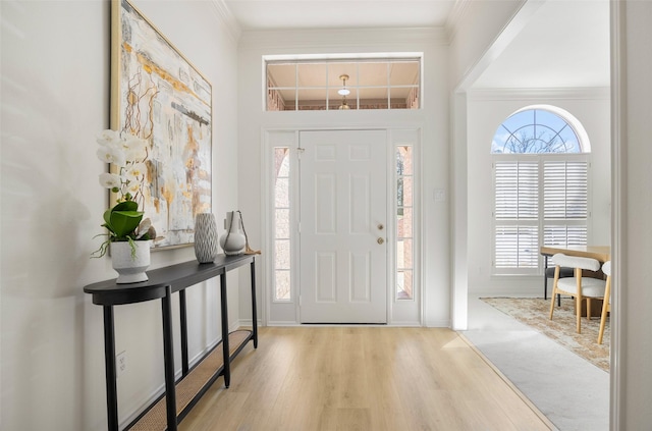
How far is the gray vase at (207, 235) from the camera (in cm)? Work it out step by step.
Edges: (205, 212), (206, 263)
Actual span: about 33.1 cm
Apparent span = sqrt((206 - 205)^2 + (263 - 212)^2) = 51 px
Focal length: about 350 px
Distance from the camera = focal length * actual span / apparent span = 350 * 33.1 / 51 = 227.2 cm
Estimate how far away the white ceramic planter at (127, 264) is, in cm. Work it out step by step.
Edges: (132, 241), (132, 283)
Actual span: about 18.1 cm
Apparent span = 283 - 241 = 42 px
Distance from the camera = focal length * actual span / apparent span = 350 * 18.1 / 42 = 150.8 cm
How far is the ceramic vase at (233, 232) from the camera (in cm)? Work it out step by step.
Edges: (227, 212), (235, 254)
Actual span: about 32.8 cm
Apparent span = sqrt((235 - 227)^2 + (254 - 212)^2) = 43 px
Distance from the camera = focal length * actual span / apparent span = 350 * 32.8 / 43 = 267.0 cm
